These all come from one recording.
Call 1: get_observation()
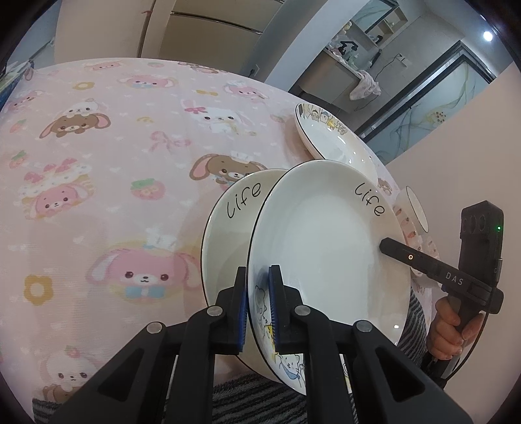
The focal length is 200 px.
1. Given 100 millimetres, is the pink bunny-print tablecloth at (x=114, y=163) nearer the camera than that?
no
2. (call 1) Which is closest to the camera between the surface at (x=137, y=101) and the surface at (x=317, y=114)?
the surface at (x=137, y=101)
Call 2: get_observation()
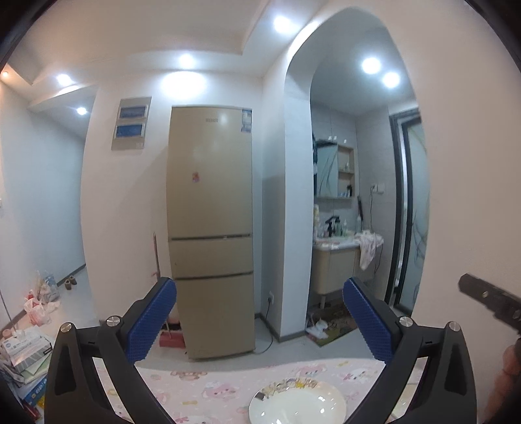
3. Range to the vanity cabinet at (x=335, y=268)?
approximately 1554 millimetres
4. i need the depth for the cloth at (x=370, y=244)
approximately 1593 millimetres
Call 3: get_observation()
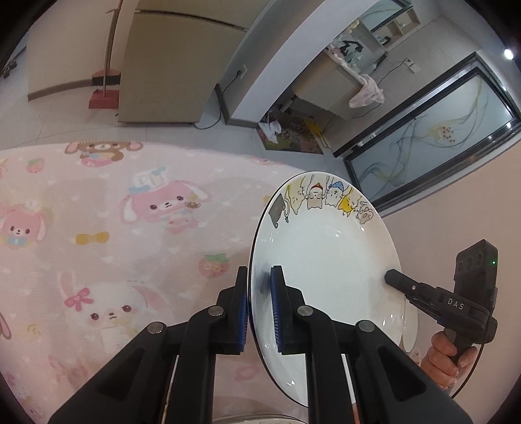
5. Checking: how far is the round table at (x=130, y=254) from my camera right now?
approximately 146 millimetres
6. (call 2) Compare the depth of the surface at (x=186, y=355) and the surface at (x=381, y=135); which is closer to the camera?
the surface at (x=186, y=355)
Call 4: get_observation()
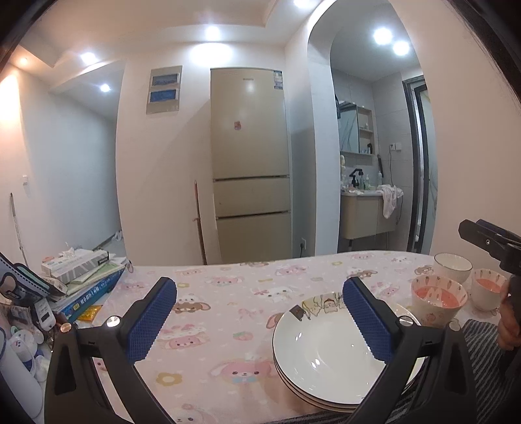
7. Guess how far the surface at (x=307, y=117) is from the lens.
approximately 1463 millimetres
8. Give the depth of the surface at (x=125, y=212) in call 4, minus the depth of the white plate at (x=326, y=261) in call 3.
1357 millimetres
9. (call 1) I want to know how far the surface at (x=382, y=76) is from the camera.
approximately 1392 millimetres
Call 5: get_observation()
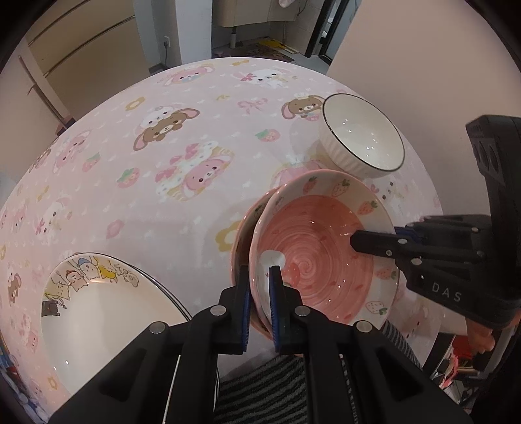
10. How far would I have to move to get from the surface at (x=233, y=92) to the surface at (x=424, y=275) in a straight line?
approximately 310 millimetres
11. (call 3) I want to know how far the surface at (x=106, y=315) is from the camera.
approximately 114 millimetres
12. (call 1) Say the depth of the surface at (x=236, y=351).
approximately 63 millimetres
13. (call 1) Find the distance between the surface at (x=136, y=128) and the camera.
approximately 168 millimetres
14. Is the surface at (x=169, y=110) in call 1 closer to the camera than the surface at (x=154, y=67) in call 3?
yes
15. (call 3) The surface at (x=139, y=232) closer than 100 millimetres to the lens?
no
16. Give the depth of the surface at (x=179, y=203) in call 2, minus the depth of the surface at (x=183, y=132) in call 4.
-471 millimetres
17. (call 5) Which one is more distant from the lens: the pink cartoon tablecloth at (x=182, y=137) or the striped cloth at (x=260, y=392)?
the pink cartoon tablecloth
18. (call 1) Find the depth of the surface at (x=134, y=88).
approximately 187 millimetres
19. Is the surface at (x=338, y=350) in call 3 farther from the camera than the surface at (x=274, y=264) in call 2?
no
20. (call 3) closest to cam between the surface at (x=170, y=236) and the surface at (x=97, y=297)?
the surface at (x=97, y=297)
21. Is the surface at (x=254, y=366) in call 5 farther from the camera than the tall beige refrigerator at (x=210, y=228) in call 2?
no
